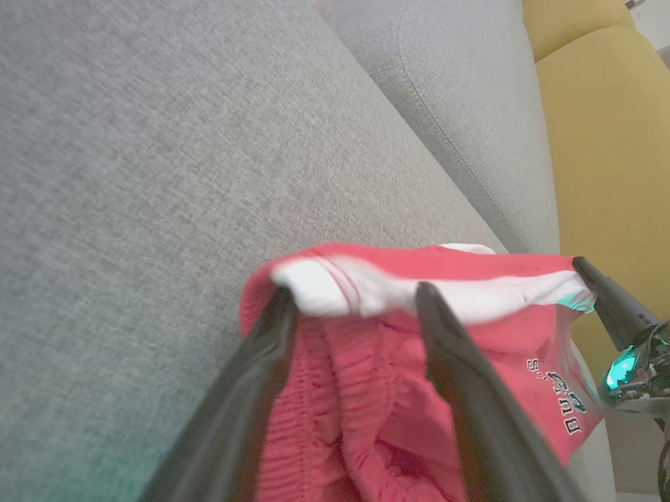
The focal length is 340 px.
Prompt: Under 12 cm from the camera, the surface at (264, 26)? Reply YES or NO.
Response: NO

Prompt: Between the surface at (350, 158) and the surface at (301, 139), which is further from where the shot was taken?
Response: surface at (350, 158)

Prompt: quick q: the surface at (138, 194) farther from cam than the surface at (278, 314)? Reply YES or NO.
Response: YES

Prompt: How far into the scene is the surface at (496, 444), counting from the camera? In cm, please. Leave out the unit.
Response: 5.9

Prompt: How far off is the surface at (56, 241) from whoever took this picture? In cm, please. Leave out the unit.
Response: 9.4

Prompt: Based on this photo, what's the distance between the surface at (264, 26) and the surface at (138, 194)? In cm, please. Leave out the unit.
Response: 13.3

